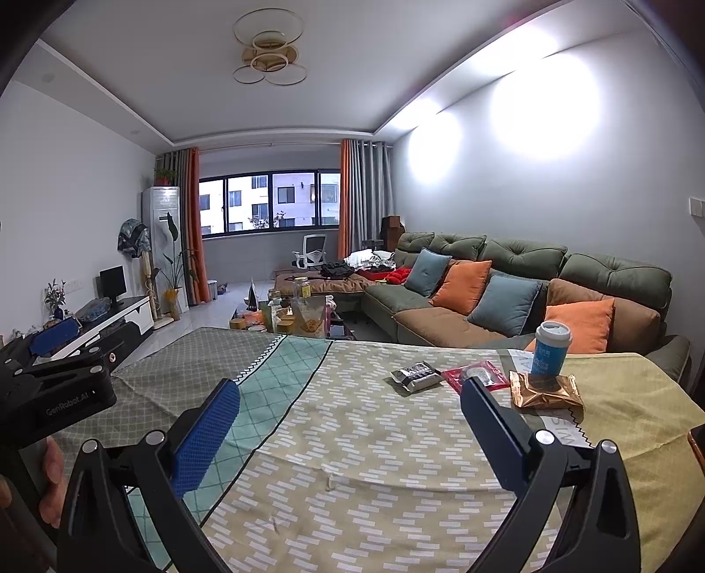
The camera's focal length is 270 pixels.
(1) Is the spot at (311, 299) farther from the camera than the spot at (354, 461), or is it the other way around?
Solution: The spot at (311, 299).
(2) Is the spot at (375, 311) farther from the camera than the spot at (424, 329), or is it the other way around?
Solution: The spot at (375, 311).
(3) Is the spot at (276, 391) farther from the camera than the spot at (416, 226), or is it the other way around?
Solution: The spot at (416, 226).
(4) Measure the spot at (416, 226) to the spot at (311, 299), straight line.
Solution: 245 centimeters.
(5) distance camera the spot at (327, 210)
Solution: 470 centimeters.
